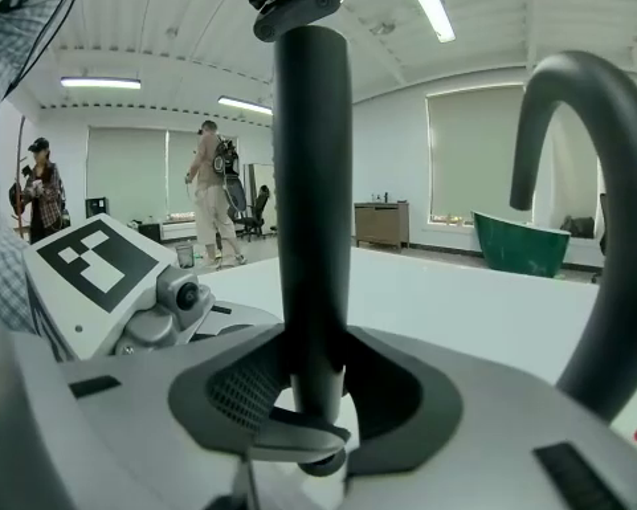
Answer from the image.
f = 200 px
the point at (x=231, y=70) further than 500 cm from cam no
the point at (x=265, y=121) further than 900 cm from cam no
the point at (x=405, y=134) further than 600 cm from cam no
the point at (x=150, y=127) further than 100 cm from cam yes
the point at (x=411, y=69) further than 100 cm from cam yes
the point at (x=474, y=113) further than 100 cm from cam yes
